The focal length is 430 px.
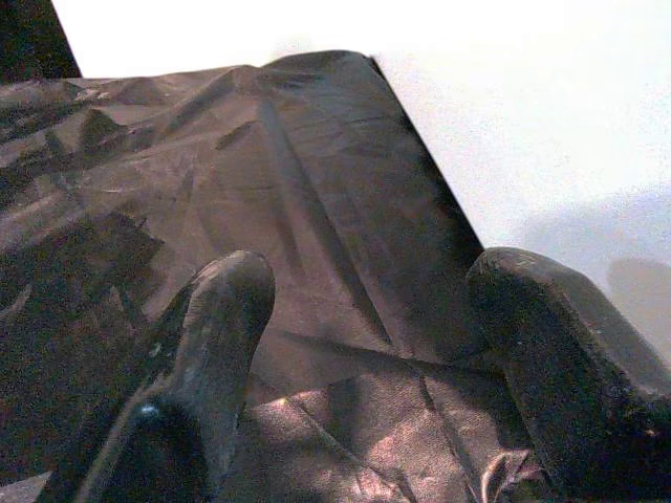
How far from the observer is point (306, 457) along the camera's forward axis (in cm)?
14.3

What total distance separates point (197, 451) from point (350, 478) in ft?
0.30

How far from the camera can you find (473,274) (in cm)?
10.3

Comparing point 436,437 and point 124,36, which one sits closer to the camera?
point 436,437

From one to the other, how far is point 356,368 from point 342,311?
0.097ft

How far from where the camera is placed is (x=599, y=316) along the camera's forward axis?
0.07m

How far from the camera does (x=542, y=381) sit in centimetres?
7.3

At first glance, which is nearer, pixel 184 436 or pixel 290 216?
pixel 184 436

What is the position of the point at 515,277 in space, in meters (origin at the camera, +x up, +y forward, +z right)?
(-0.005, 0.084, 0.035)

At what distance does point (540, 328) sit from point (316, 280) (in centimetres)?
13.5

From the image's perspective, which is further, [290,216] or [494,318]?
[290,216]

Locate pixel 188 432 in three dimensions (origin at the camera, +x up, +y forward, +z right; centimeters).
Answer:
(-2.6, 6.1, -2.2)

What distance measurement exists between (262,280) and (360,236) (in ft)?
0.43

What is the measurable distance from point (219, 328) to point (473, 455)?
4.43 inches

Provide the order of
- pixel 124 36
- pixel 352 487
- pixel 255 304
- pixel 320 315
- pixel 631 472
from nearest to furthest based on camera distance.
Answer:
pixel 631 472 → pixel 255 304 → pixel 352 487 → pixel 320 315 → pixel 124 36

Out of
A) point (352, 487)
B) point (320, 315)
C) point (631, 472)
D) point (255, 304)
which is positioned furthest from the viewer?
point (320, 315)

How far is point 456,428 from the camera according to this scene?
15.0cm

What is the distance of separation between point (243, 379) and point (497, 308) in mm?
54

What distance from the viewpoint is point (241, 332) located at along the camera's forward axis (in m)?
0.08

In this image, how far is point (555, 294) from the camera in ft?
0.24

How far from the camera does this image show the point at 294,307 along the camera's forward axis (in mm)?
190

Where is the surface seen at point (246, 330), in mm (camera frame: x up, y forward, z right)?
(-15, 82, -18)

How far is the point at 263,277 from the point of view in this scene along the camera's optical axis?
0.10m
